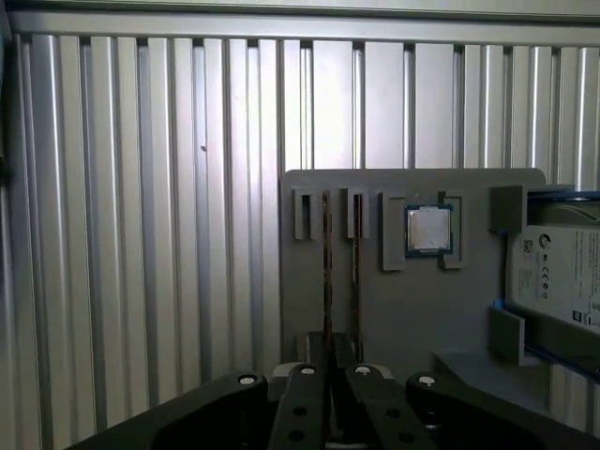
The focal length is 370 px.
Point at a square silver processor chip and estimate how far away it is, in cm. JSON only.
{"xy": [427, 230], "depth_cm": 26.8}
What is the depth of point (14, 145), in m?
0.262
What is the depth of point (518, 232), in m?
0.249
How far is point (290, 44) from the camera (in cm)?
27.3
